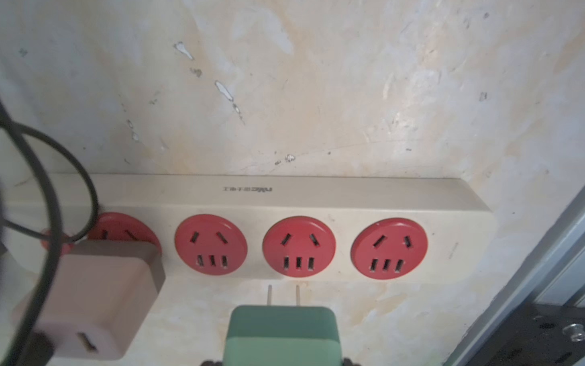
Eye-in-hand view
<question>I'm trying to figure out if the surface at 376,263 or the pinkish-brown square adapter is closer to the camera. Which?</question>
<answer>the pinkish-brown square adapter</answer>
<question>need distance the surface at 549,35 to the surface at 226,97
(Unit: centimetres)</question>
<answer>13.2 cm</answer>
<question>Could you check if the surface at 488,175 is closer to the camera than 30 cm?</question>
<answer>yes</answer>
